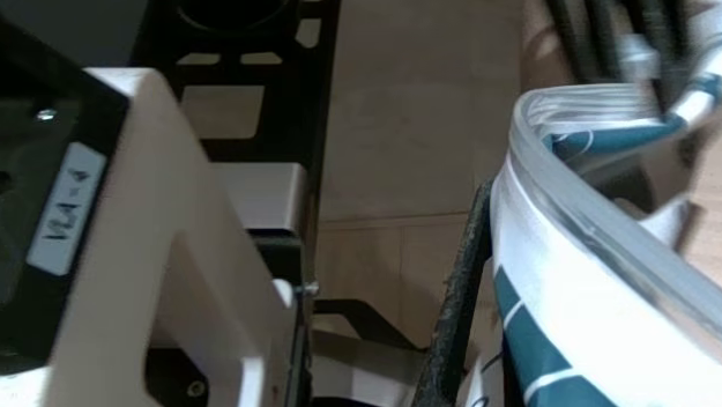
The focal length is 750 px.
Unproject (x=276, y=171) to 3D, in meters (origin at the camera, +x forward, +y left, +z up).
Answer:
(0.507, 0.053, 0.021)

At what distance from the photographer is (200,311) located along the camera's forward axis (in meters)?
0.35

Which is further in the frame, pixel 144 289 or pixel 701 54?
pixel 144 289

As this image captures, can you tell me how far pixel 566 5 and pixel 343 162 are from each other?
1.20 meters

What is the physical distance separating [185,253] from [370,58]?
1.22 metres

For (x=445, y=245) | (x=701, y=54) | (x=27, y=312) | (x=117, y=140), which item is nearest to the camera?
(x=701, y=54)

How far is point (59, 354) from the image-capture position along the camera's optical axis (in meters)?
0.21

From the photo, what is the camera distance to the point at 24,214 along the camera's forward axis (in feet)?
0.70

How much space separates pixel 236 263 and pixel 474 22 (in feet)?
4.05

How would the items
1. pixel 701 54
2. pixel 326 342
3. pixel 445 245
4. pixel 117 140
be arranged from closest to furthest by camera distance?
1. pixel 701 54
2. pixel 117 140
3. pixel 326 342
4. pixel 445 245

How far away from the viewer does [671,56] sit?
0.15m

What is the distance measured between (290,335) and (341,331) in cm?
47.0

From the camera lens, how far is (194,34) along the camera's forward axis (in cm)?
58.7

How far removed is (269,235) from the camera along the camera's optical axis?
484 mm

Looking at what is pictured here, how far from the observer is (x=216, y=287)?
0.34m

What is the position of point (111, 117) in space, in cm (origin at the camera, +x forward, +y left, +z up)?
(24.3, 7.5, 2.6)

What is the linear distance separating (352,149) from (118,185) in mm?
1129

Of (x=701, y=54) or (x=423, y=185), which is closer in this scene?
(x=701, y=54)

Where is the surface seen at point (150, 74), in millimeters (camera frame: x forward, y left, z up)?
(265, 69, 43)

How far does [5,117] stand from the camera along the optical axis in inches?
9.21

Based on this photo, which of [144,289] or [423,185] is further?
[423,185]

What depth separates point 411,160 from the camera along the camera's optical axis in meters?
1.33

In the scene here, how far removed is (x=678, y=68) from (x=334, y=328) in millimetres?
799
